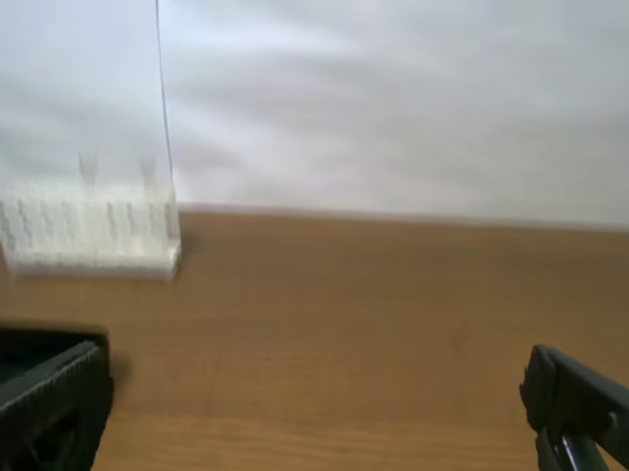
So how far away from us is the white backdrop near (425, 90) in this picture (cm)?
Roughly 57 cm from the viewpoint.
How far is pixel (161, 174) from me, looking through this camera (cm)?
It's about 62 cm away.
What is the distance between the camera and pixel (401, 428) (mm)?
Roughly 316 mm from the viewpoint.
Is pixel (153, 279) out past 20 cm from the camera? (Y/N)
Y
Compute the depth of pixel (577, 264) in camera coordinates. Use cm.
It's 55 cm away.
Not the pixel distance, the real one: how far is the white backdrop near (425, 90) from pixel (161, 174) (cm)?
approx 39 cm
